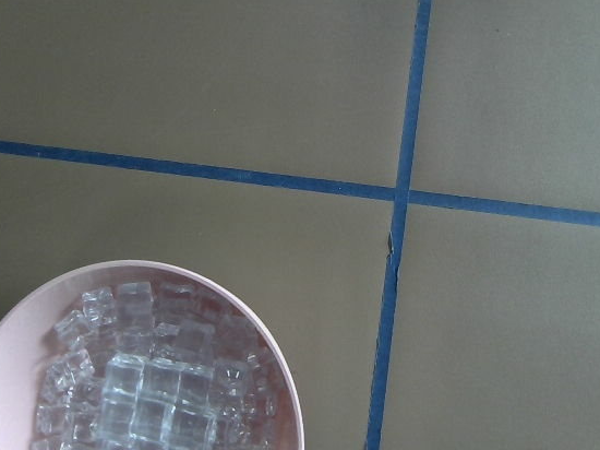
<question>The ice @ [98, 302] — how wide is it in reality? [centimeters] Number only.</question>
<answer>2.1</answer>
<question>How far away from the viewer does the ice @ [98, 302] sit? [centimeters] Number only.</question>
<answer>33.3</answer>
